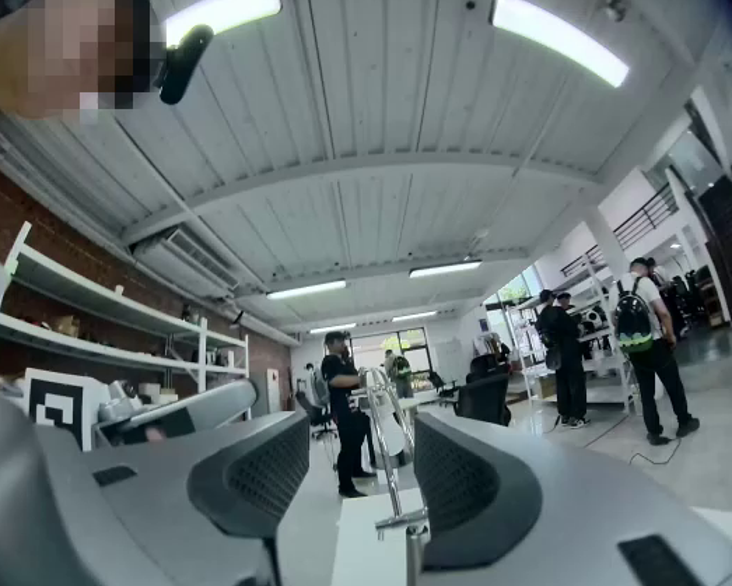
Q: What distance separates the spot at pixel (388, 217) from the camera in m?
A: 2.41 metres.
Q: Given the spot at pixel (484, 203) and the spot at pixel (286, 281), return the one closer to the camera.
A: the spot at pixel (484, 203)
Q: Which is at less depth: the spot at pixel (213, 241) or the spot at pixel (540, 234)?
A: The nearer one is the spot at pixel (213, 241).
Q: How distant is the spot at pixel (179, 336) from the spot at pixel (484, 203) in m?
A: Somewhere around 4.01 metres.
